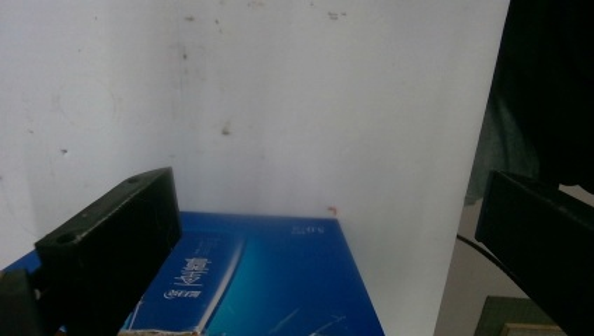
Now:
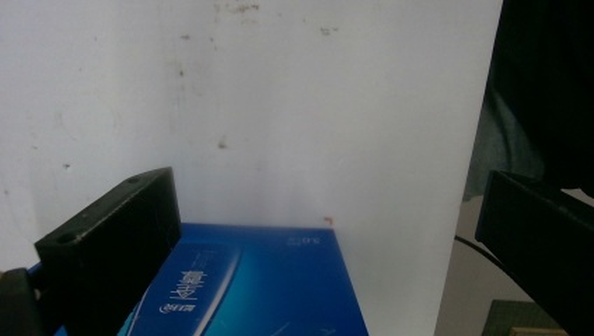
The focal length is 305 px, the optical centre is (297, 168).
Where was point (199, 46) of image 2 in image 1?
[204, 29]
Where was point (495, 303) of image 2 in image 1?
[489, 299]
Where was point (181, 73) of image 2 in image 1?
[184, 56]
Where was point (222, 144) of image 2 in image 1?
[225, 131]
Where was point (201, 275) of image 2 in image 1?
[205, 262]
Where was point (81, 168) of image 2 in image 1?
[80, 154]
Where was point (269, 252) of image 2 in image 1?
[274, 241]
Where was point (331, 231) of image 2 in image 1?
[335, 221]
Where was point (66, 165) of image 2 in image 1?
[63, 151]
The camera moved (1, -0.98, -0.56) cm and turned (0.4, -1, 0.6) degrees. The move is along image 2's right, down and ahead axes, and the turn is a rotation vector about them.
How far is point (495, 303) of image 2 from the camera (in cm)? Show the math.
In image 1: (489, 299)
Lens distortion: small
Without the rotation = (489, 299) rotated by (-0.4, 1, -0.6) degrees = (499, 301)
Parallax in x = 499 - 495 = 4 px, too small to triangulate
Depth by eye ≈ 116.4 cm
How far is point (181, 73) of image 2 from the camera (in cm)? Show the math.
In image 1: (184, 56)
Lens distortion: small
Without the rotation = (184, 56) rotated by (-0.4, 1, -0.6) degrees = (189, 60)
Parallax in y = 60 - 73 = -13 px
Pixels from centre = 60 - 168 = -108 px
Depth = (focal length × move down - pixels from centre × move ahead) / parallax = (305 × (-0.98) - (-108) × (-0.56)) / (-13) = (-298.9 - 60.48) / (-13) = -359.38 / (-13) = 27.6 cm
